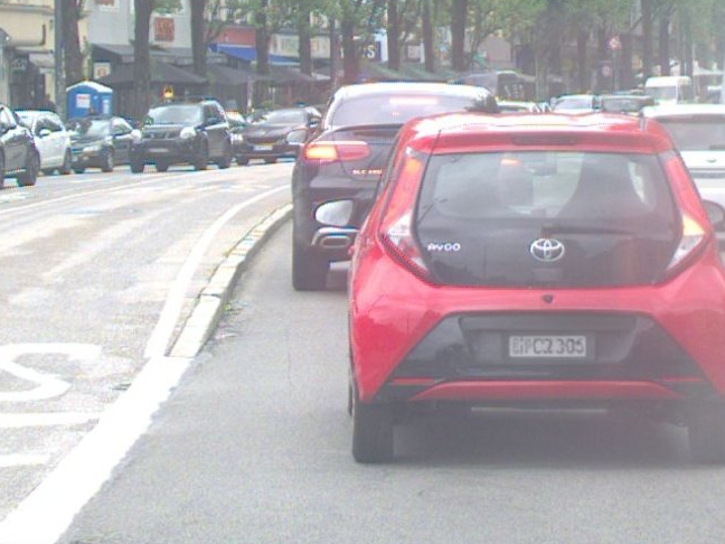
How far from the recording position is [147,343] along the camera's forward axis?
2363 centimetres

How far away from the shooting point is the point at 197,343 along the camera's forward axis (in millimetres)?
23548

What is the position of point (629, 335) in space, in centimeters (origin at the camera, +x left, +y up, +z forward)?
(-106, -25, 1524)

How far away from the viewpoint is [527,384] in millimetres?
15174

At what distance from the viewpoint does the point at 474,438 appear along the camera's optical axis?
51.4 ft

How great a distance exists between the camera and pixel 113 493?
49.4ft

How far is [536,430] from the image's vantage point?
15.7 metres

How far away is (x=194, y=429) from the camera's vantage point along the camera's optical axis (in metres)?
17.8

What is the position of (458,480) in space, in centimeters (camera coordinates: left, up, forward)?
(-39, -83, 1543)

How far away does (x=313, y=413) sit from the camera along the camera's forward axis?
18723mm

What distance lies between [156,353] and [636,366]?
7.75 metres

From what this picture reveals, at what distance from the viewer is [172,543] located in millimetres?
13429

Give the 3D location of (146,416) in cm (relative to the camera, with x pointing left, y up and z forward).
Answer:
(104, -69, 1853)
